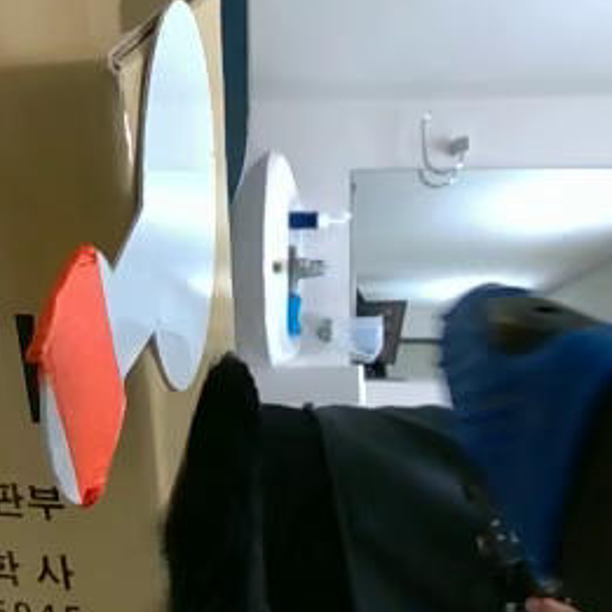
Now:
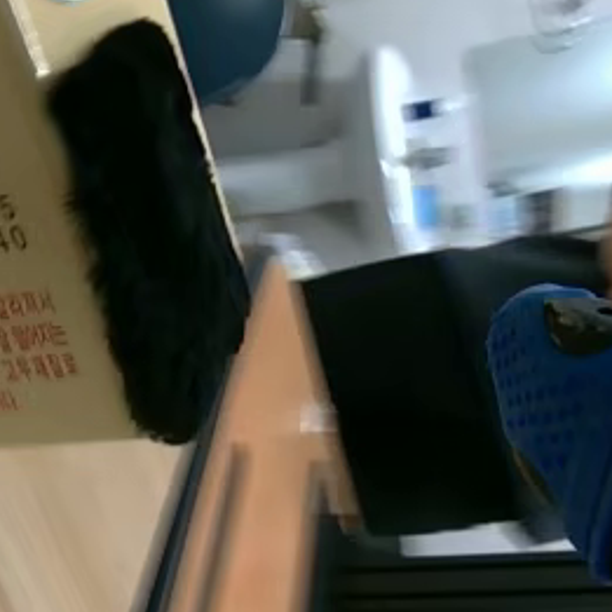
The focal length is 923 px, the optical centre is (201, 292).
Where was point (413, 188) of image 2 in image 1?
[289, 296]
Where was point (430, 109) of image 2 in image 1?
[313, 220]
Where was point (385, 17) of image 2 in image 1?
[278, 122]
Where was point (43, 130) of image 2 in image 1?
[150, 557]
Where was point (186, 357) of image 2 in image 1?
out of view
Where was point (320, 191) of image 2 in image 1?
hidden
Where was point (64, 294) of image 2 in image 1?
out of view
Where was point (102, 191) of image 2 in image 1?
out of view
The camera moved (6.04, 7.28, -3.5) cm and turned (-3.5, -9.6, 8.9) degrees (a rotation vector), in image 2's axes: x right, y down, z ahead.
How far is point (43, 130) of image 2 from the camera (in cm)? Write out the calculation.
Match in image 1: (150, 557)
Lens distortion: small
Corrected for the turn = (150, 557) rotated by (3.5, 9.6, -8.9) degrees = (341, 492)
Shift in y = 492 - 130 = 362 px
Pixels from centre = 492 - 292 = 200 px
Depth = (focal length · move down - pixels from centre · move ahead) / shift = (923 · 7.28 - 200 · (-3.5)) / 362 = (6719.44 - (-700)) / 362 = 7419.44 / 362 = 20.5 cm
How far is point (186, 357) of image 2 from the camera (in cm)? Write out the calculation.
Match in image 1: out of view, so can't triangulate
Estimated depth ≈ 22.9 cm
